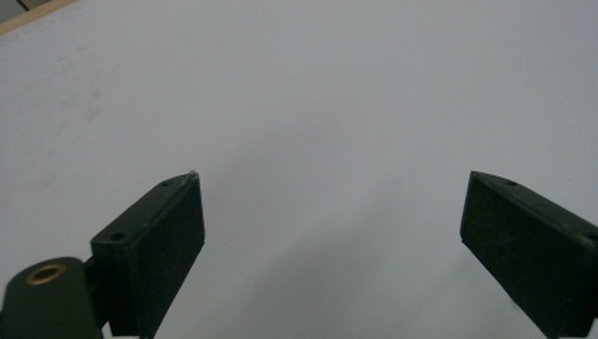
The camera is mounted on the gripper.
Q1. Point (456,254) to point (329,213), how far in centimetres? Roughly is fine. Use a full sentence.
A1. The straight-line distance between point (456,254) and point (329,213) is 6 cm.

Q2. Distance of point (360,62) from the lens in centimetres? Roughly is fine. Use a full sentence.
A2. The photo places point (360,62) at a depth of 20 cm.

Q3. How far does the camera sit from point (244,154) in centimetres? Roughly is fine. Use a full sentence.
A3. Point (244,154) lies at roughly 18 cm from the camera.

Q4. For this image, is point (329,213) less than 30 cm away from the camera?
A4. Yes.

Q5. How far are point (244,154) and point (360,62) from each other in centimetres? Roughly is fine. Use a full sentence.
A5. The distance separating point (244,154) and point (360,62) is roughly 10 cm.

